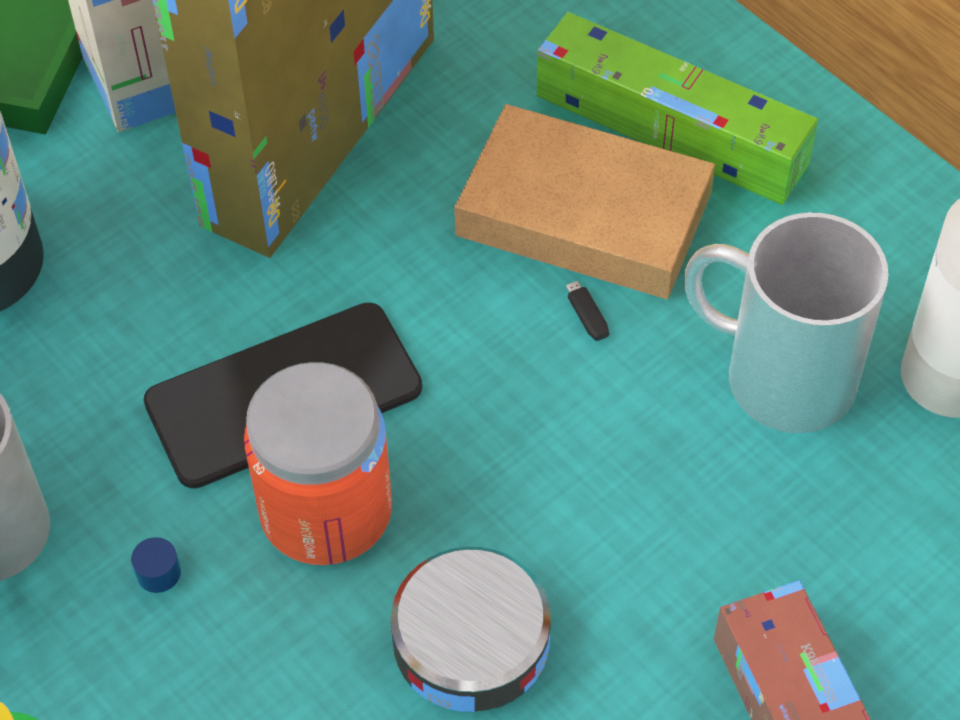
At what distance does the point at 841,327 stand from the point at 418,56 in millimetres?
386

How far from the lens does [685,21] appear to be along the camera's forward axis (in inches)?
52.44

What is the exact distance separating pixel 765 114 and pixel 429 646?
0.41m

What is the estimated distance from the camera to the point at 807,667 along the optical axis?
1026 mm

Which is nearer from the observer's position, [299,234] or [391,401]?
[391,401]

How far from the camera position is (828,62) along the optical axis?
1.71 meters

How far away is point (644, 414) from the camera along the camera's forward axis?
3.806ft

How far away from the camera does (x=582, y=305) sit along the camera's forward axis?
119.4 cm

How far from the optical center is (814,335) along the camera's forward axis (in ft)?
3.51

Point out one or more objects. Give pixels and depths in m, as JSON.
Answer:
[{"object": "jar", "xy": [318, 463], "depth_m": 1.024}, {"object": "box", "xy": [675, 106], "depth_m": 1.230}]

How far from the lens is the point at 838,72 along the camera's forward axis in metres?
1.71

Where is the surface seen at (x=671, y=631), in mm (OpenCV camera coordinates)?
(104, 148, 1083)

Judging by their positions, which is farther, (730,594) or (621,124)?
(621,124)

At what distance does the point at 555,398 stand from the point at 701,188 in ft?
0.54

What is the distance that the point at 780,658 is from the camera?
1.03 meters

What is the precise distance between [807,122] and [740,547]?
280 mm

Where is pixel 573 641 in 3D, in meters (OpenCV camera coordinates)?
(0.051, 0.153, 1.080)

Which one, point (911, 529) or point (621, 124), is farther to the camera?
point (621, 124)
